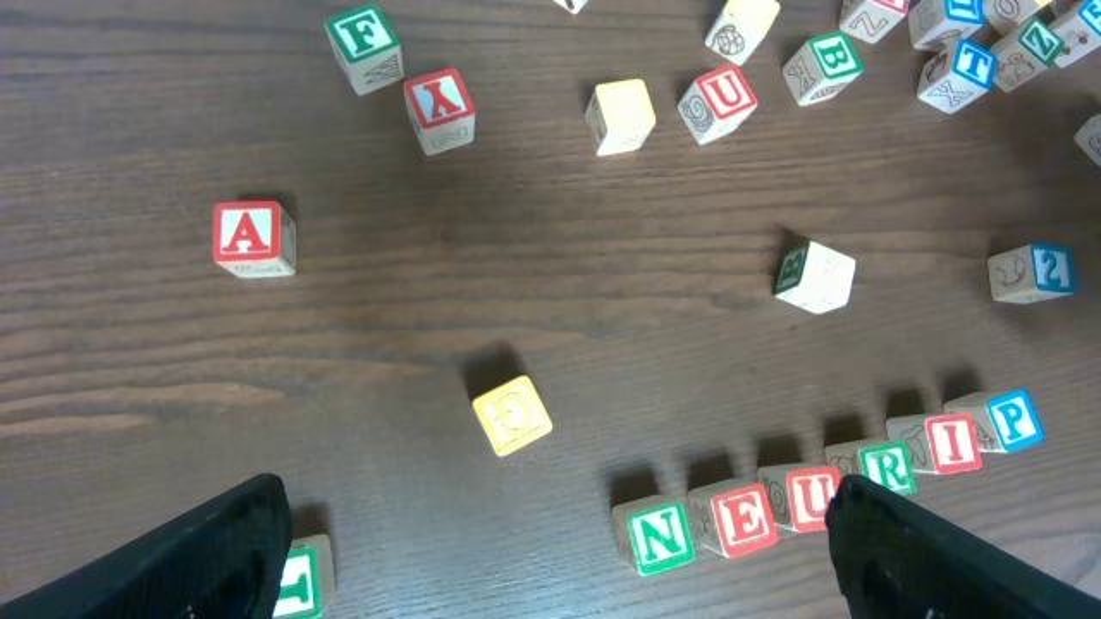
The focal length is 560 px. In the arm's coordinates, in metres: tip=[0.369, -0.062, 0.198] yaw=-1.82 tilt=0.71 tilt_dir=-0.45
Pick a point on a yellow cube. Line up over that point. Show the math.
Yellow cube: pixel (621, 119)
Spot straight below the gripper: (481, 465)
Gap right in the image ≈ 0.067 m
Gap up in the image ≈ 0.189 m
Image right, in the arm's axes = (cos(yaw), sin(yaw)) = (cos(-1.82), sin(-1.82)) = (-0.247, -0.969)
Image up, in the arm's axes = (-sin(yaw), cos(yaw)) = (0.969, -0.247)
Move = gap right × image right + gap up × image up = 0.067 × (-0.247, -0.969) + 0.189 × (0.969, -0.247) = (0.167, -0.112) m
Goal = tip + move = (0.369, -0.062) + (0.167, -0.112) = (0.536, -0.174) m
Distance to move = √(0.167² + (-0.112)²) = 0.201 m
Lined up before the move (within 0.02 m)? 0.201 ≥ 0.02, so no
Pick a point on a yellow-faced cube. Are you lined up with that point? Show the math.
Yellow-faced cube: pixel (513, 418)
Spot straight below the gripper: (481, 465)
Gap right in the image ≈ 0.013 m
Gap up in the image ≈ 0.024 m
Image right, in the arm's axes = (cos(yaw), sin(yaw)) = (cos(-1.82), sin(-1.82)) = (-0.247, -0.969)
Image up, in the arm's axes = (-sin(yaw), cos(yaw)) = (0.969, -0.247)
Move = gap right × image right + gap up × image up = 0.013 × (-0.247, -0.969) + 0.024 × (0.969, -0.247) = (0.020, -0.019) m
Goal = tip + move = (0.369, -0.062) + (0.020, -0.019) = (0.389, -0.081) m
Distance to move = √(0.020² + (-0.019)²) = 0.028 m
Lined up (within 0.02 m)? 0.028 ≥ 0.02, so no
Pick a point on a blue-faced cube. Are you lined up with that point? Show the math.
Blue-faced cube: pixel (1029, 269)
Spot straight below the gripper: (481, 465)
Gap right in the image ≈ 0.329 m
Gap up in the image ≈ 0.121 m
Image right, in the arm's axes = (cos(yaw), sin(yaw)) = (cos(-1.82), sin(-1.82)) = (-0.247, -0.969)
Image up, in the arm's axes = (-sin(yaw), cos(yaw)) = (0.969, -0.247)
Move = gap right × image right + gap up × image up = 0.329 × (-0.247, -0.969) + 0.121 × (0.969, -0.247) = (0.036, -0.349) m
Goal = tip + move = (0.369, -0.062) + (0.036, -0.349) = (0.405, -0.411) m
Distance to move = √(0.036² + (-0.349)²) = 0.351 m
Lined up (within 0.02 m)? 0.351 ≥ 0.02, so no
